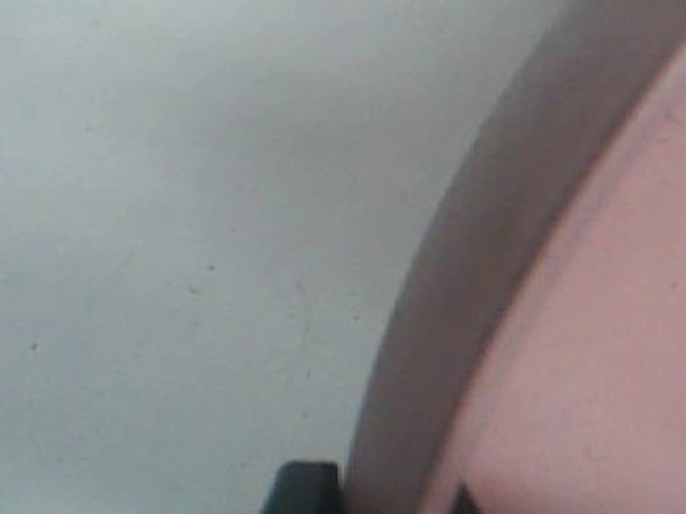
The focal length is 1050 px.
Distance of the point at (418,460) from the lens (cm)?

8.4 centimeters.

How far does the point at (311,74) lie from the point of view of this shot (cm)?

21.5 centimeters.

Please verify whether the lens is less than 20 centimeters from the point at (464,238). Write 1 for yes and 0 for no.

1

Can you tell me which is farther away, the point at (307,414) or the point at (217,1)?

The point at (307,414).

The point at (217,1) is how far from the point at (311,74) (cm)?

2.6 centimeters.

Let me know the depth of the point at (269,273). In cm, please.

23.2 centimeters.

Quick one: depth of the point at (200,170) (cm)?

21.3 centimeters.

